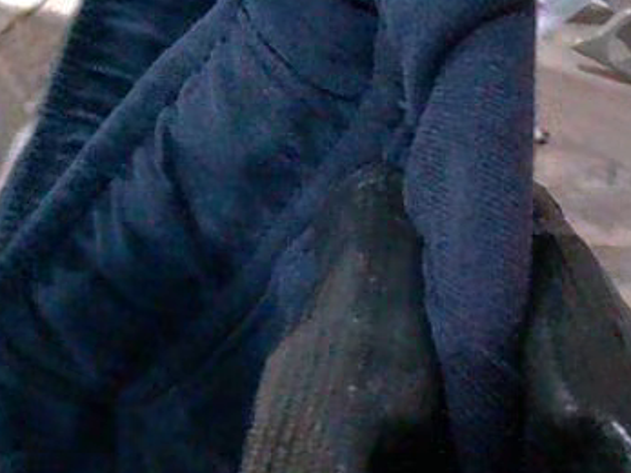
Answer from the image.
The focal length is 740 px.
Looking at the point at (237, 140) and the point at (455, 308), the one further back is the point at (237, 140).
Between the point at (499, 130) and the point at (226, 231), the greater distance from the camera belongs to the point at (226, 231).
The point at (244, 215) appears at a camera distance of 5 inches.
